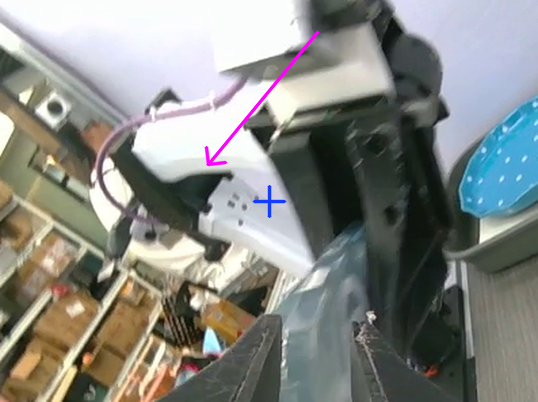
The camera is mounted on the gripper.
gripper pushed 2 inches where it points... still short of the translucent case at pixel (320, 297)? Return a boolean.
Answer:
false
